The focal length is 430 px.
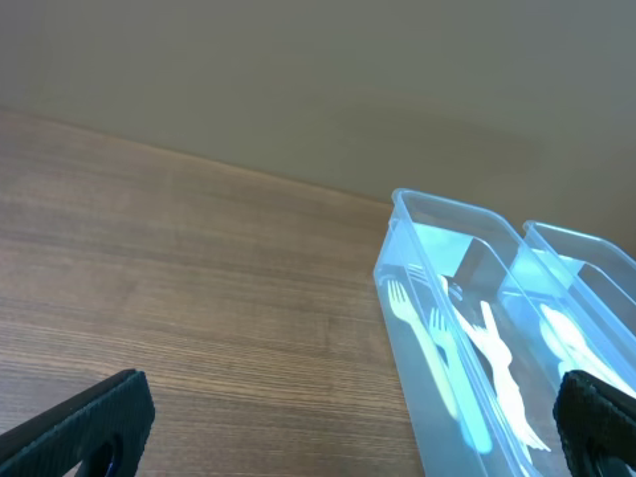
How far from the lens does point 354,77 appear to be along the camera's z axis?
0.555 meters

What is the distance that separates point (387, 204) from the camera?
64.7 centimetres

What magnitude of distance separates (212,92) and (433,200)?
0.319 m

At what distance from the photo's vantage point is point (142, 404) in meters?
0.096

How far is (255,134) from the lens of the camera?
23.38 inches

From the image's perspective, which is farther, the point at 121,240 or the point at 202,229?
the point at 202,229

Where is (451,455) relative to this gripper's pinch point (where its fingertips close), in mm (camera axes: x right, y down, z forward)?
(72, 97, 156)

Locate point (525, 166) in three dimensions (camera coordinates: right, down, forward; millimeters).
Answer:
(313, -109, 622)

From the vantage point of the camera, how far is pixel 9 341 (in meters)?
0.290

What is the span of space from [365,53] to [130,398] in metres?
0.530

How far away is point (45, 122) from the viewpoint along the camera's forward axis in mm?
569

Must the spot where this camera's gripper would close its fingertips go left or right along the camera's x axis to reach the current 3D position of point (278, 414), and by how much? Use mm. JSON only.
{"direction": "left", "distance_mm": 34}

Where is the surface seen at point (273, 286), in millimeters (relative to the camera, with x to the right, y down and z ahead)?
(-40, 45, 408)

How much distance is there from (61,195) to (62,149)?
10.7 cm

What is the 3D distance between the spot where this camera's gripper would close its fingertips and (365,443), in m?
0.222

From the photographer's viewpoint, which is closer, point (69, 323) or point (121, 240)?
point (69, 323)

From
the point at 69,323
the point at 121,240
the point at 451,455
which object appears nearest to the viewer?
the point at 451,455

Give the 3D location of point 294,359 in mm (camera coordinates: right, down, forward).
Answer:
(-17, 94, 337)

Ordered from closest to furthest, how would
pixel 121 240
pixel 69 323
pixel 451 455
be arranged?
1. pixel 451 455
2. pixel 69 323
3. pixel 121 240

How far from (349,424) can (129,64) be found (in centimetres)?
49.2

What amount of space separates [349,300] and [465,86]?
0.343 m

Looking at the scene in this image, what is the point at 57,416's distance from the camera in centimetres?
7.4

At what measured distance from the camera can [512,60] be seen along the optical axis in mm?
542

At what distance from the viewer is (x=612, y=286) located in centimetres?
46.8

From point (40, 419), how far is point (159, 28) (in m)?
0.549

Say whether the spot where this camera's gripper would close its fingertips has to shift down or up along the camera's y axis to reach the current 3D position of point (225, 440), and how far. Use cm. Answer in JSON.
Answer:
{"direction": "down", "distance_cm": 8.9}

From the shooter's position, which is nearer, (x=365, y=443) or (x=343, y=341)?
(x=365, y=443)
